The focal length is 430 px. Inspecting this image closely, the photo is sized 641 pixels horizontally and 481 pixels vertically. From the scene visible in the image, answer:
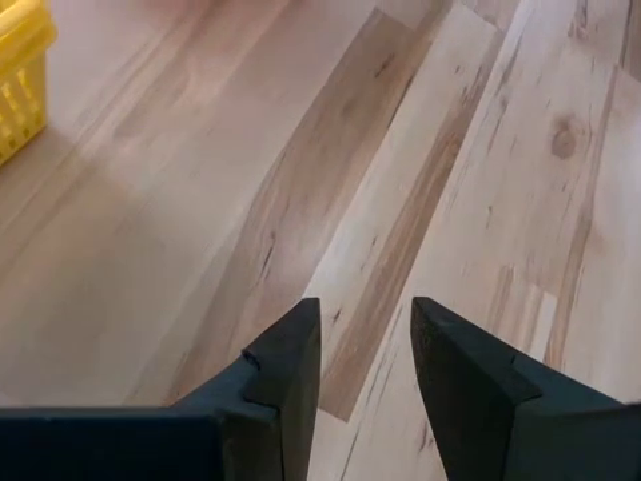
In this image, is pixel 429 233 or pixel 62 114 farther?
pixel 429 233

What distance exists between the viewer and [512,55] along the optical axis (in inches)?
11.68

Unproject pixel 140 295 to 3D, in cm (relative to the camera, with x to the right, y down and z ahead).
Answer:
(-7.6, 2.3, 18.4)

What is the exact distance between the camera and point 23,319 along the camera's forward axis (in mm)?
170

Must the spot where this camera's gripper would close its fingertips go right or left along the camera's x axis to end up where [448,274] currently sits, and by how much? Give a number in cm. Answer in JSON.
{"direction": "right", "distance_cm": 5.5}

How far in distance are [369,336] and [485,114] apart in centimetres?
16.4

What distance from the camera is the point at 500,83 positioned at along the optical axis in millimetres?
285

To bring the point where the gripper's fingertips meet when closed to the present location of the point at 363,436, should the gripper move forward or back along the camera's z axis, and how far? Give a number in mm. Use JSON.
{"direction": "forward", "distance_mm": 82}

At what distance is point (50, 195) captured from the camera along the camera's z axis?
0.187m

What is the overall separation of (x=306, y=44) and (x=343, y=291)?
14.5 cm

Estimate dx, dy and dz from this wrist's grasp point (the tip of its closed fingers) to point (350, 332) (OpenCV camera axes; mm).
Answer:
(1, 23, 96)

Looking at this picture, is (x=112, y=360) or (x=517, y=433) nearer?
(x=517, y=433)

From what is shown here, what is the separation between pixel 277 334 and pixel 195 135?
15.8cm

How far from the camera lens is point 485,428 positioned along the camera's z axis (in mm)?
67

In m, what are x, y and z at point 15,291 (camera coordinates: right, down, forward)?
(-0.121, 0.020, 0.172)

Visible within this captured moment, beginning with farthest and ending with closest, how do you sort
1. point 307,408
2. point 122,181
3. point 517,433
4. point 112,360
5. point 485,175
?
point 485,175, point 122,181, point 112,360, point 307,408, point 517,433

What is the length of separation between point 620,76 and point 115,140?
1.171 feet

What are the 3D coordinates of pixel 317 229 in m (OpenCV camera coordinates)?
(-0.001, -0.006, 0.216)

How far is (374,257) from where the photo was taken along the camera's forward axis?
0.722ft

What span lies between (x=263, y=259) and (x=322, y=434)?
8.2 cm

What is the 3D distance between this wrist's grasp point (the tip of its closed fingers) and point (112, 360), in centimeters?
11.9

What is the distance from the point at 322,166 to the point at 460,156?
0.087 meters

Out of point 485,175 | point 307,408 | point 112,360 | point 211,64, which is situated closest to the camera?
point 307,408

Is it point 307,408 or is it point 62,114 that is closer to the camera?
point 307,408

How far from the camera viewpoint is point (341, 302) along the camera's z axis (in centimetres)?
20.8

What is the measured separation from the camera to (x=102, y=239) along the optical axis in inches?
7.38

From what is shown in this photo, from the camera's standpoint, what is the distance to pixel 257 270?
201mm
